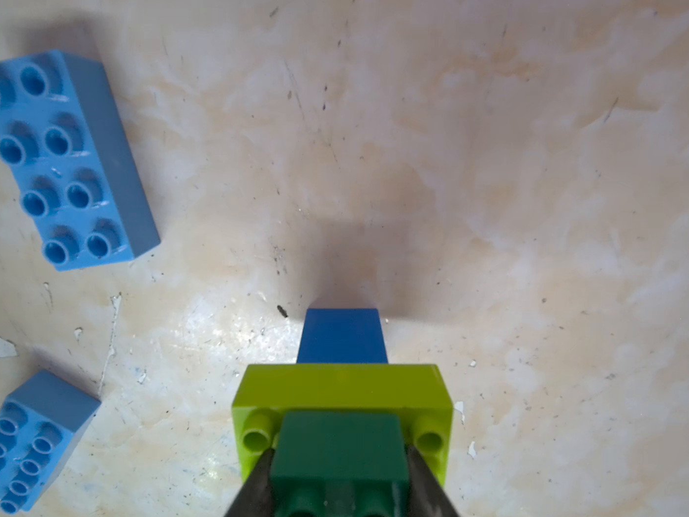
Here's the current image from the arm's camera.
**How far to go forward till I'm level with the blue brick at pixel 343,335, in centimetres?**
Still 4.5 cm.

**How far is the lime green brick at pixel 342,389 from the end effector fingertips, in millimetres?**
It's 24 mm.

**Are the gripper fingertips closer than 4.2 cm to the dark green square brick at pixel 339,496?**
Yes

